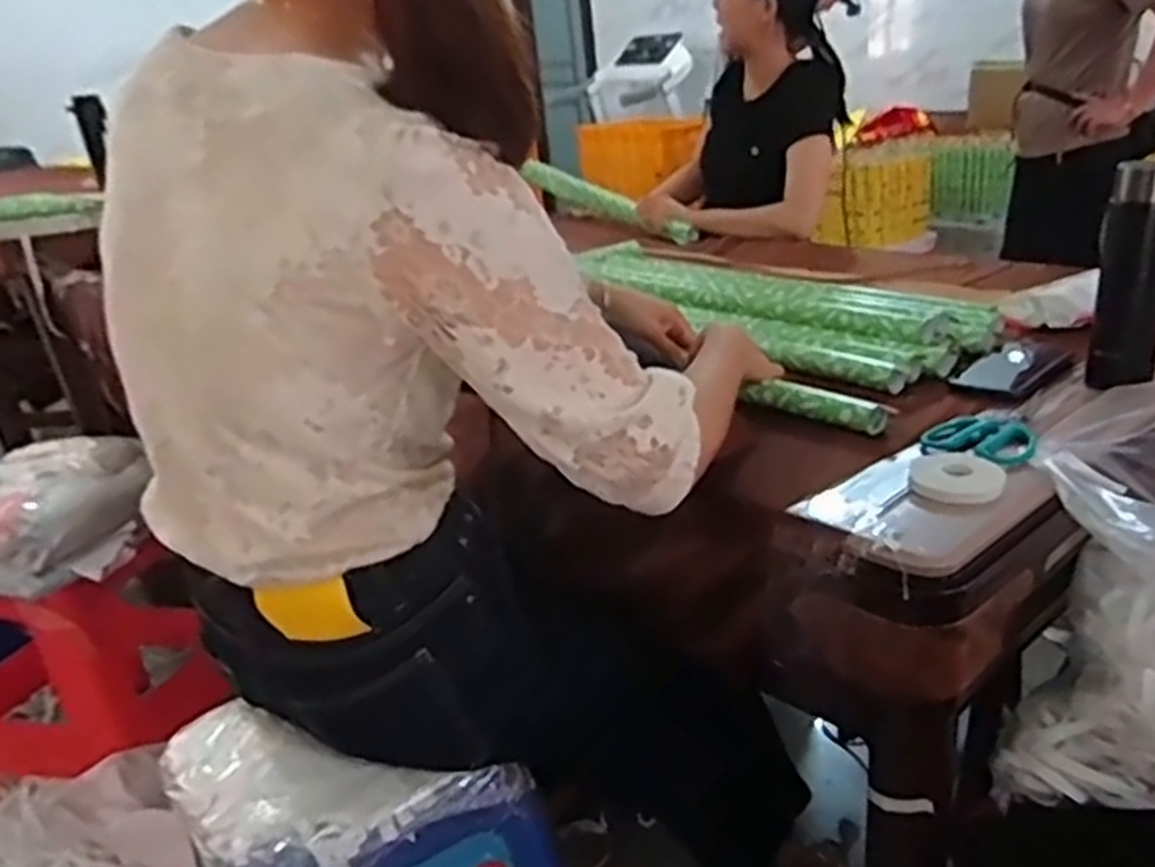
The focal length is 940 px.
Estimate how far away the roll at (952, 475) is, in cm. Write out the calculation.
Endpoints: (908, 477), (1007, 477)
True size: about 8.0 cm
Apparent size = 1007 - 908 = 99 px
Distance from the camera = focal length * true size / apparent size = 940 * 8.0 / 99 = 76.0 cm
